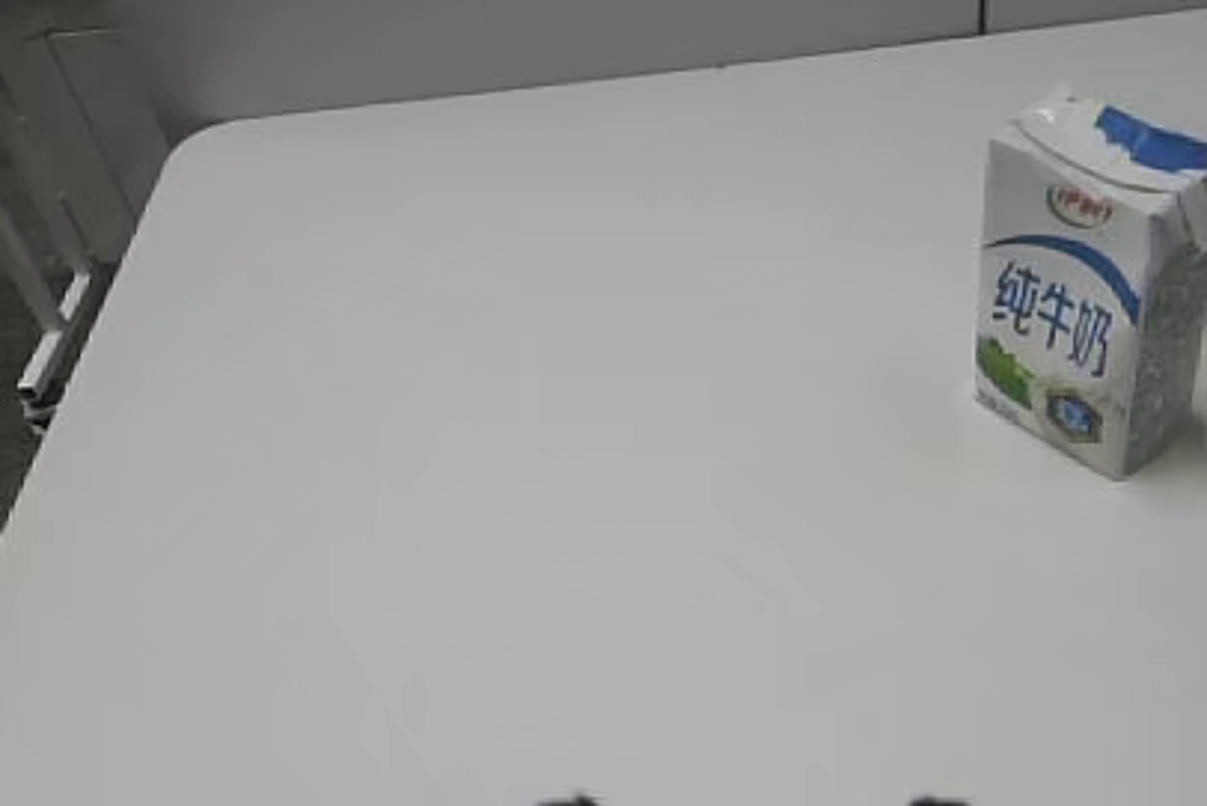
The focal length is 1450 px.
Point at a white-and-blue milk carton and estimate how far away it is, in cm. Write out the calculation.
Position in the image: (1098, 287)
Edges: (1056, 447), (1122, 108)
Size in pixels = sqrt((1122 - 1056)^2 + (447 - 108)^2) = 345 px
Real size ≈ 11.0 cm
Distance from the camera = focal length * real size / size in pixels = 1450 * 11.0 / 345 = 46.2 cm
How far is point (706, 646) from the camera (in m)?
0.44
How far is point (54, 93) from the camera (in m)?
1.15
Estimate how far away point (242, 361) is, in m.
0.55
